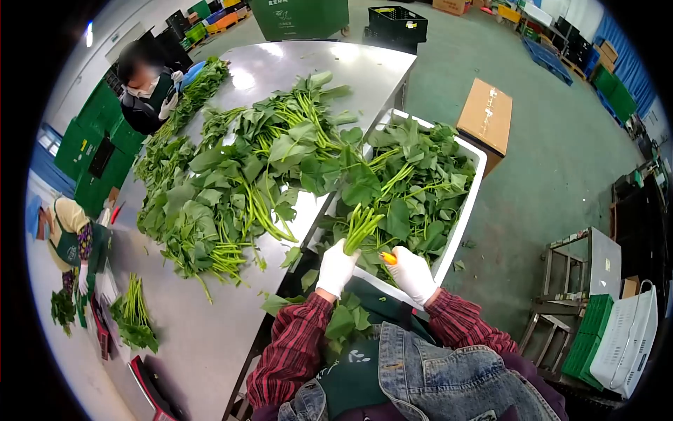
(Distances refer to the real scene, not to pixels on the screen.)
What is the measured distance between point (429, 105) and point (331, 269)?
61.36 inches

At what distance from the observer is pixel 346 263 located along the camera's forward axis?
41.5 cm

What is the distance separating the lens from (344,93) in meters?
0.62

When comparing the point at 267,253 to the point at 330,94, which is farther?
the point at 330,94

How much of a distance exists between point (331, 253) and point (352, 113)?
1.404 feet

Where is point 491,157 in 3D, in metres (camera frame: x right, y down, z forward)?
(0.673, -0.315, 0.877)

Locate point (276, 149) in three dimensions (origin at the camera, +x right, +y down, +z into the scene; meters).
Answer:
(-0.181, -0.165, 0.450)

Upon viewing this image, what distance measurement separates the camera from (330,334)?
13.00 inches

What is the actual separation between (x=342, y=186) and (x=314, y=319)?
0.39m

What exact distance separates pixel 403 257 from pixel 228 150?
495mm

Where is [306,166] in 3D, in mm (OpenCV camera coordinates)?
(-113, -127, 482)

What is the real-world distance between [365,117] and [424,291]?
0.50 meters

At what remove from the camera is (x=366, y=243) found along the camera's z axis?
65.3 cm

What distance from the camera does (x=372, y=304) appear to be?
45.9 centimetres

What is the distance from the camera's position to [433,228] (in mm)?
637

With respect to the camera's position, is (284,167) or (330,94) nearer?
(284,167)

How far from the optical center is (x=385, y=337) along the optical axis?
0.27 m

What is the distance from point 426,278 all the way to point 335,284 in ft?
0.58

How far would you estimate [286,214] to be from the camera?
1.640 feet

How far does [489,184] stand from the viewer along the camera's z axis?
3.976ft
